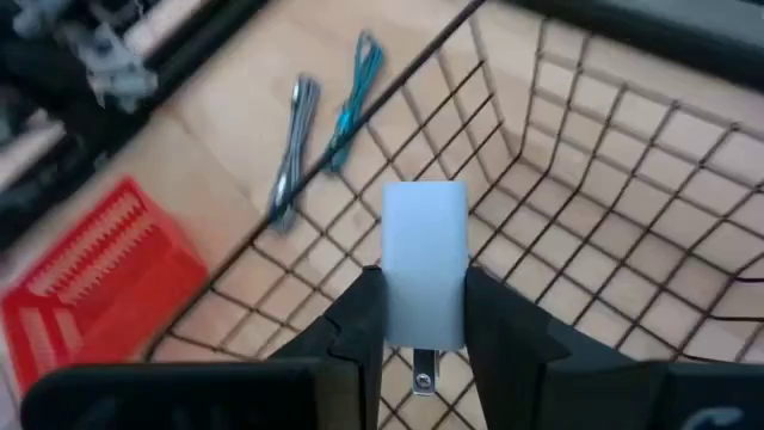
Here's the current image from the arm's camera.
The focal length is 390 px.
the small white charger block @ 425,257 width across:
2 cm
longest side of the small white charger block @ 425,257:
4 cm
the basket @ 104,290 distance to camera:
37 cm
